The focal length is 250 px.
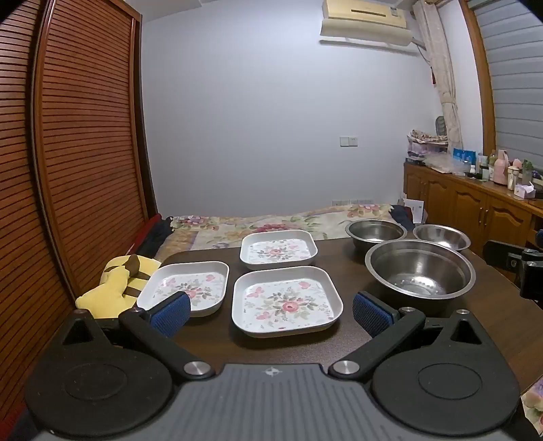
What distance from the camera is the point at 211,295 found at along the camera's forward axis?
392 mm

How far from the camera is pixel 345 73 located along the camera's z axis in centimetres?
183.8

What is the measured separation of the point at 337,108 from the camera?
196.5cm

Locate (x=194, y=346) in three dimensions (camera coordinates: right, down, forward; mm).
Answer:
(-104, 140, 289)

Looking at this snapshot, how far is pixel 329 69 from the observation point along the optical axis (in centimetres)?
182.8

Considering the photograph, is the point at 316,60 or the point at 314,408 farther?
the point at 316,60

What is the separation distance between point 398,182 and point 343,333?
2.306 meters

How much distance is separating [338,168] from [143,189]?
1.627 metres

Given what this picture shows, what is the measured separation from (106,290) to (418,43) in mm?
2943

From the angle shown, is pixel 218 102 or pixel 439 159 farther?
pixel 218 102

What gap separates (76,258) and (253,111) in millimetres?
1782

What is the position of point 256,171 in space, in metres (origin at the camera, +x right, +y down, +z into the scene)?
(-0.175, -0.564, 2.156)

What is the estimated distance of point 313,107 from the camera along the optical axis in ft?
6.428

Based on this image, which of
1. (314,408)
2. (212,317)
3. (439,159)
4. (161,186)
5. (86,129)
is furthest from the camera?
(161,186)

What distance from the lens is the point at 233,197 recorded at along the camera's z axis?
2.233 meters

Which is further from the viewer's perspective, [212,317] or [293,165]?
[293,165]

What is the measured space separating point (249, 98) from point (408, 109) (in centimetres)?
147.8

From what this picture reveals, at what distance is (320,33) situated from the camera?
162.2 cm

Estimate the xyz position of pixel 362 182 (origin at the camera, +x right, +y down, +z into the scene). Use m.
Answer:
(0.800, -0.502, 2.216)

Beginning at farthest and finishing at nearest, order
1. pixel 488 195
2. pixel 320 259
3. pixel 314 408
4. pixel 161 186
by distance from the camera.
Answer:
pixel 161 186, pixel 488 195, pixel 320 259, pixel 314 408

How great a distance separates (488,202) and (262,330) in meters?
1.525

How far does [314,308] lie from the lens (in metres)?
0.343

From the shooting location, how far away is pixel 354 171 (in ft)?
7.155
